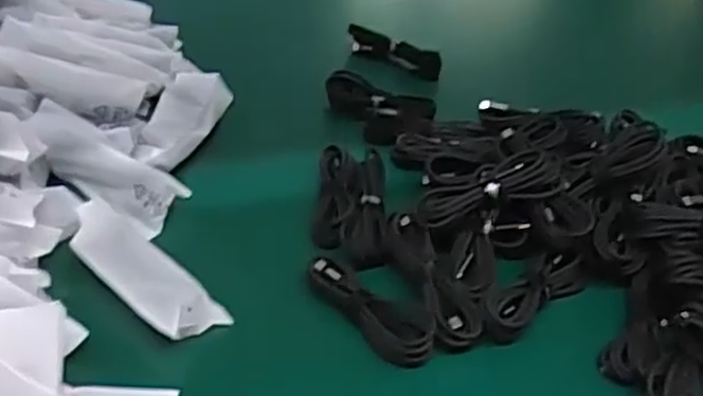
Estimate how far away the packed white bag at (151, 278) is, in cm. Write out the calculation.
Endpoints: (78, 208), (212, 326)
True size ~ 12.7 cm
Size in pixels = sqrt((212 - 78)**2 + (326 - 208)**2) = 179 px
Focal length ~ 740 px
Depth = focal length * true size / size in pixels = 740 * 12.7 / 179 = 52.5 cm
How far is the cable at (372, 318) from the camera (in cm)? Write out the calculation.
Endpoints: (308, 275), (433, 345)
True size ~ 9.9 cm
Size in pixels = sqrt((433 - 308)**2 + (345 - 275)**2) = 143 px
Depth = focal length * true size / size in pixels = 740 * 9.9 / 143 = 51.2 cm
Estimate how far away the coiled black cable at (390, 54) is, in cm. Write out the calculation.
Endpoints: (348, 33), (442, 64)
True size ~ 10.5 cm
Size in pixels = sqrt((442 - 348)**2 + (64 - 33)**2) = 99 px
Depth = focal length * true size / size in pixels = 740 * 10.5 / 99 = 78.5 cm
